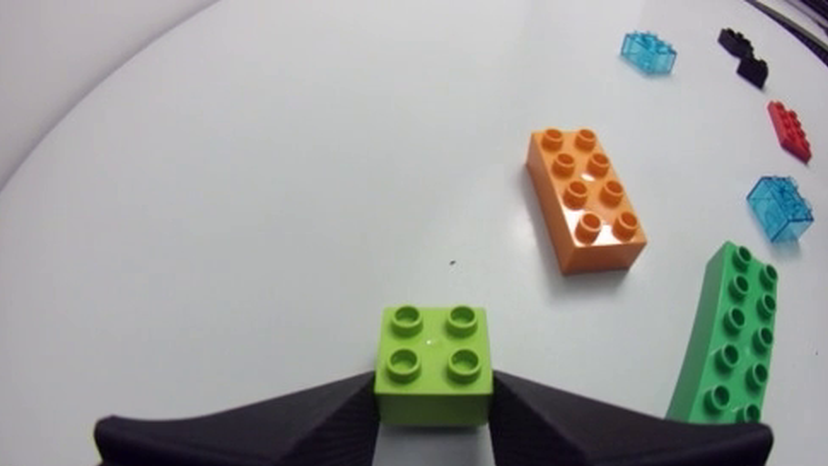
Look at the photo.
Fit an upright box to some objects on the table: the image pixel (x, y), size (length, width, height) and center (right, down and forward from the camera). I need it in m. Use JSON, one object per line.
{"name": "orange toy brick", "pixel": [589, 217], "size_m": [0.061, 0.033, 0.023], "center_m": [0.067, -0.014, 0.148]}

